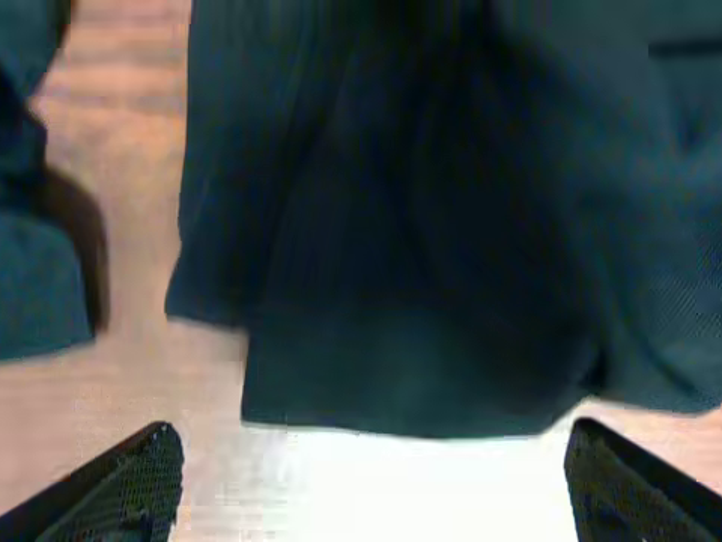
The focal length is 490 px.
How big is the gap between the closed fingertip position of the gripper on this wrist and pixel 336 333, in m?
0.061

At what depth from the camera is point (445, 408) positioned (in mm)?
153

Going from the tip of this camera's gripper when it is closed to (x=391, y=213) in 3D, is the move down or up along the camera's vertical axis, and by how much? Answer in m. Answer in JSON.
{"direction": "up", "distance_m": 0.052}

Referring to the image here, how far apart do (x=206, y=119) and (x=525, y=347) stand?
12.3 cm

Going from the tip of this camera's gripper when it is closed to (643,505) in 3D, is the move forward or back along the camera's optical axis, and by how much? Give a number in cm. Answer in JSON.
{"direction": "back", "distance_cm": 2.7}

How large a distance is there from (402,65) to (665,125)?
0.266 feet

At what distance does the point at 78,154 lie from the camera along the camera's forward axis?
16.1 cm

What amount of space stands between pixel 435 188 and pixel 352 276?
3.7 centimetres

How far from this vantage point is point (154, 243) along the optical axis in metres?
0.160

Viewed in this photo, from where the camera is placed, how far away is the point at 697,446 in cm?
14.9

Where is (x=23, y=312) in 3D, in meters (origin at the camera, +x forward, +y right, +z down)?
(0.153, -0.107, 0.013)

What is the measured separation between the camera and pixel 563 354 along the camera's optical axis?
0.148 m

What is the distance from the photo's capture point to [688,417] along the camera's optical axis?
14.9 cm

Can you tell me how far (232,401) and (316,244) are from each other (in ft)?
0.193

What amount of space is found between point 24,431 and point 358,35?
172 mm

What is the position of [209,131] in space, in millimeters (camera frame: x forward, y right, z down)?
(155, -48, -44)

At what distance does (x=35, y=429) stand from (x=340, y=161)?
138 mm

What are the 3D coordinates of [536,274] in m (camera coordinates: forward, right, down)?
(0.150, 0.054, 0.001)

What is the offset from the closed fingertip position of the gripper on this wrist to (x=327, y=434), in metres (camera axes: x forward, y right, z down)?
(0.063, -0.010, 0.019)

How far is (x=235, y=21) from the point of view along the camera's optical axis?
152 mm

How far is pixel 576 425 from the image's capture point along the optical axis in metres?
0.090

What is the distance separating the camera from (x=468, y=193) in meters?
0.151
